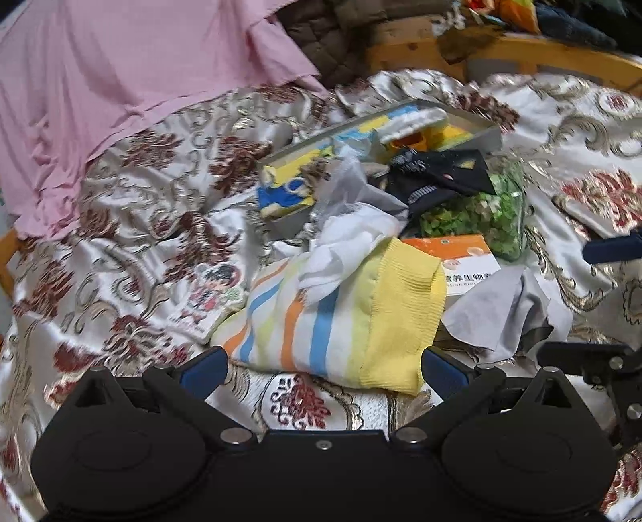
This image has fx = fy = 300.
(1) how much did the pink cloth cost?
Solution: Can't tell from a photo.
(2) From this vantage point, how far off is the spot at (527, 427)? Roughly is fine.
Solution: Approximately 5 centimetres
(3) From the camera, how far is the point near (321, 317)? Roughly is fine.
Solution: Approximately 18 centimetres
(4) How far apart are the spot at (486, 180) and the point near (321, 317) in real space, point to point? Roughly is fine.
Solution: Approximately 19 centimetres
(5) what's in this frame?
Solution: A black gripper in front of a bed with a shiny patterned cover, holding a striped cloth item with a yellow cuff, some crumpled grey and white fabric, a tray of assorted items and a pink cloth.
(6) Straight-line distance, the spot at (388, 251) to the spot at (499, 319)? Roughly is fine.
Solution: Approximately 9 centimetres
